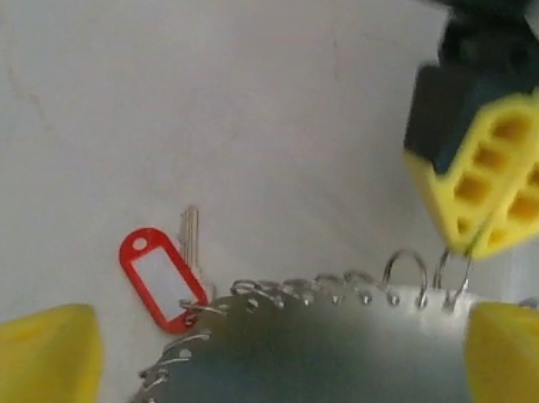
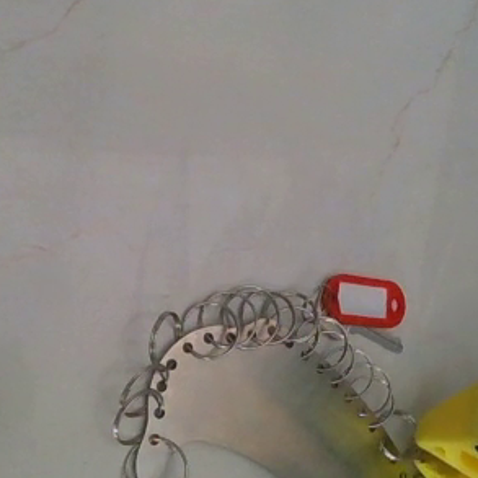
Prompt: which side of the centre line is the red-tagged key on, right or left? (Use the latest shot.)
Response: right

